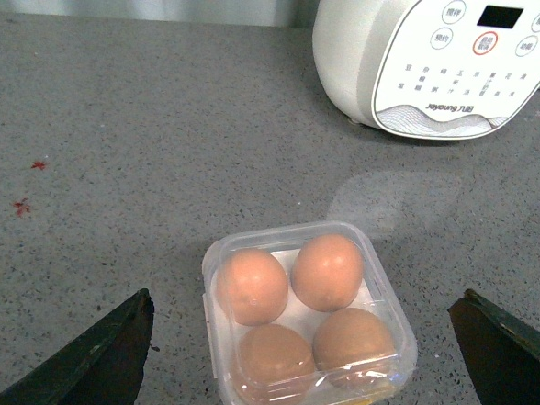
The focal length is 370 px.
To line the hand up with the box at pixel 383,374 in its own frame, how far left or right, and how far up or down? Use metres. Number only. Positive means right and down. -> (+0.04, +0.08)
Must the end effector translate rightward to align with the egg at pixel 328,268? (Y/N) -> Y
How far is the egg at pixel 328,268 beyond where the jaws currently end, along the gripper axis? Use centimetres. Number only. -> 9
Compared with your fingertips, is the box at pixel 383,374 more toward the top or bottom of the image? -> bottom
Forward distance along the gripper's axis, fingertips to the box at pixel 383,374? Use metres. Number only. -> 0.04
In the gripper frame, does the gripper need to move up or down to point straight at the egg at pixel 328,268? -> down
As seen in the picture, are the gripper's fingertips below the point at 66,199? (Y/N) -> Y
